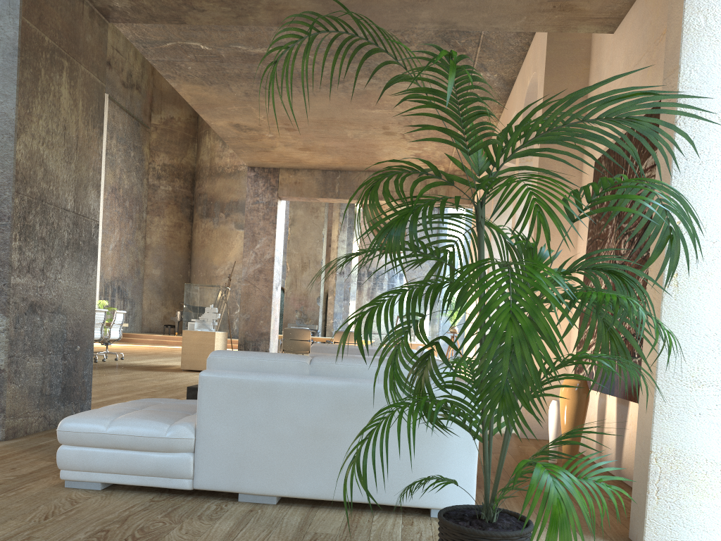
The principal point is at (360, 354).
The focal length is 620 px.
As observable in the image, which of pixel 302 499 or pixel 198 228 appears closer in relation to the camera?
pixel 302 499

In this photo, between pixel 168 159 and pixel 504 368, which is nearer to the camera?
pixel 504 368

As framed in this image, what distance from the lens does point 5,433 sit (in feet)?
13.4

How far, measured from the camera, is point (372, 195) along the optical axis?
2.12m

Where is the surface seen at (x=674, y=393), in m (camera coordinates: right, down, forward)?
(1.31, 0.16, 2.59)

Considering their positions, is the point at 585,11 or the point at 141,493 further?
the point at 585,11

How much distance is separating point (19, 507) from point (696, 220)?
285 centimetres

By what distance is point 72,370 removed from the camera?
4843mm

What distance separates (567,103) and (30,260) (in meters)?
3.75

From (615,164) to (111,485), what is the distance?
3846 mm

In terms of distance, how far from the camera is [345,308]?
64.3 feet

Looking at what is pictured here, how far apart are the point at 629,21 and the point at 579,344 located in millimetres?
2335

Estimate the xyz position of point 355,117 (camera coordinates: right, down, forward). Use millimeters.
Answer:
(-64, -3303, 8631)

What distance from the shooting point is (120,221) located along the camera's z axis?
2357 cm

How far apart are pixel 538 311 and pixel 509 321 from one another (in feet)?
0.25

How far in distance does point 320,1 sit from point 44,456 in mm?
3670

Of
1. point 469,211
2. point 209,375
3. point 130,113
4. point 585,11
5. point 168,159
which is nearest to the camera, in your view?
point 469,211

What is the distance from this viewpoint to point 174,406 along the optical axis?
350 cm

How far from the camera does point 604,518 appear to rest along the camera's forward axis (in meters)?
3.07

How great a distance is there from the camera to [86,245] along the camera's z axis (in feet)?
16.2

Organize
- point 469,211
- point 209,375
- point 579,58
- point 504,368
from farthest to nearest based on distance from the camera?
point 579,58
point 209,375
point 469,211
point 504,368

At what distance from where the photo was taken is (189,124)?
87.6 feet

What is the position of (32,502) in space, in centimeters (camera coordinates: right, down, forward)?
(-148, 67, 278)
